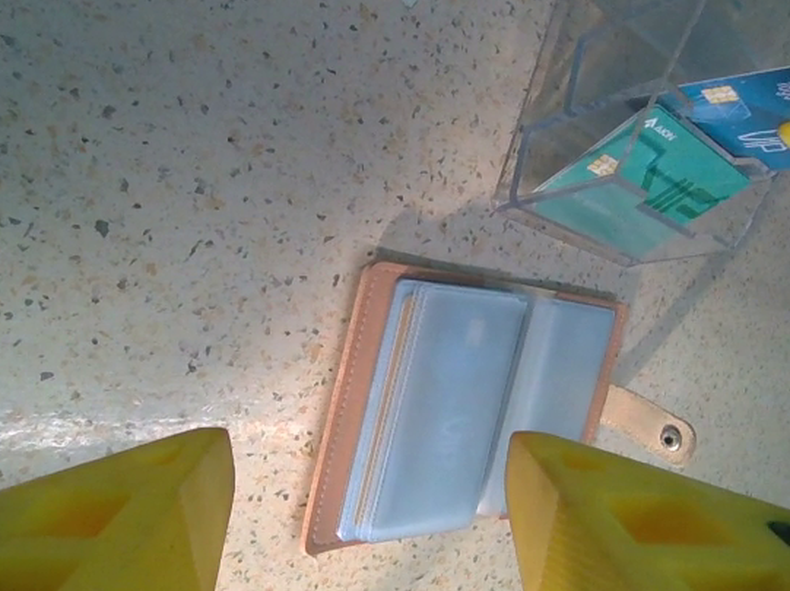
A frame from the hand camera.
Prompt: Side of the blue card at pixel [748, 107] with respect to the end effector: left or right?
Response: right

Prompt: Does the card holder at pixel [463, 399] lie on the left-hand or right-hand side of the gripper?
Response: right

Prompt: How far should I advance the hand so its fingertips are level with the card holder at pixel [463, 399]?
Response: roughly 3.9 inches

Prompt: how far ahead along the gripper direction is the blue card at pixel [748, 107]
Response: roughly 4.7 inches

